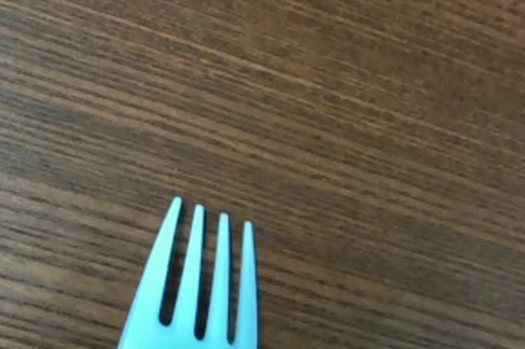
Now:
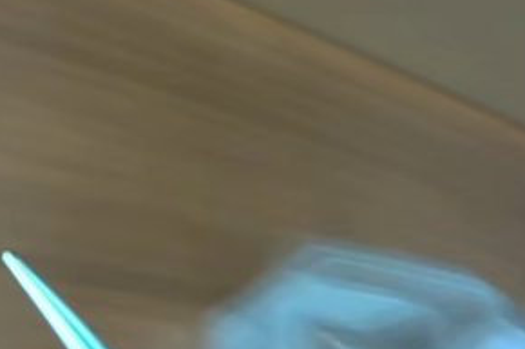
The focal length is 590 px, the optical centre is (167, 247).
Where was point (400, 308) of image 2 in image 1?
out of view
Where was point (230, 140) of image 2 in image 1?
out of view
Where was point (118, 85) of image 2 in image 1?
out of view
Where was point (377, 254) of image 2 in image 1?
out of view
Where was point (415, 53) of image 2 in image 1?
out of view
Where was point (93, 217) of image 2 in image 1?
out of view
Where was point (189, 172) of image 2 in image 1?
out of view
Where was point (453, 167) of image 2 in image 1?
out of view
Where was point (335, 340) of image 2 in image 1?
out of view
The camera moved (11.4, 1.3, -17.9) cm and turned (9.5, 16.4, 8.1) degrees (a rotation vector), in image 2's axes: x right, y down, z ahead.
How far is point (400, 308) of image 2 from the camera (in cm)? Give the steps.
Match in image 1: out of view, so can't triangulate
Estimated depth ≈ 32.6 cm
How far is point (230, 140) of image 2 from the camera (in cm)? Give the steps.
Match in image 1: out of view, so can't triangulate
Estimated depth ≈ 38.7 cm
